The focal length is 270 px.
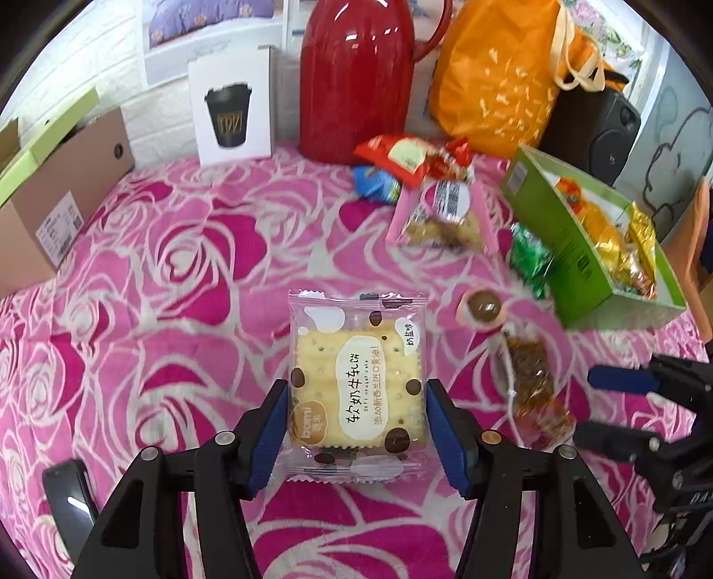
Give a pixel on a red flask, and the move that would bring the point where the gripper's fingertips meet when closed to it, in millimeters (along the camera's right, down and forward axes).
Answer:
(357, 80), offset (-1, -279, 81)

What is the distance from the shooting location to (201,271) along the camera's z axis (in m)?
0.181

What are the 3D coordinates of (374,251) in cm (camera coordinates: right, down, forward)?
(1.3, -4.7, 20.7)

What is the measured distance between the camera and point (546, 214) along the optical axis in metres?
0.214

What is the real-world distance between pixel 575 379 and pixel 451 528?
0.506 feet

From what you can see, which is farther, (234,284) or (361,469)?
(234,284)

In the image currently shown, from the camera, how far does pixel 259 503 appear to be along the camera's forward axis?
4.30 inches

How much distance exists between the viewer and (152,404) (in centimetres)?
12.9

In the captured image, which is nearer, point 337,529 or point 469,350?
point 337,529

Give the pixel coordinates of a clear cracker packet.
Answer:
(357, 383)

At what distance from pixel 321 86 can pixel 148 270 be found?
251 mm

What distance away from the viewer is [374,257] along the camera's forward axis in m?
0.203

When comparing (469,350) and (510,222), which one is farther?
(510,222)

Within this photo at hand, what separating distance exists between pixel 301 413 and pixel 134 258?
211 millimetres

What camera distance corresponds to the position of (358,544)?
103mm

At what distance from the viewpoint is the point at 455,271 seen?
206mm

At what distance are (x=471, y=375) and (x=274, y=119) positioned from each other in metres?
0.350

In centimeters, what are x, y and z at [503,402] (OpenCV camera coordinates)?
(9.5, 5.8, 15.4)

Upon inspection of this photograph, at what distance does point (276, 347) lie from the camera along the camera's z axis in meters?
0.159
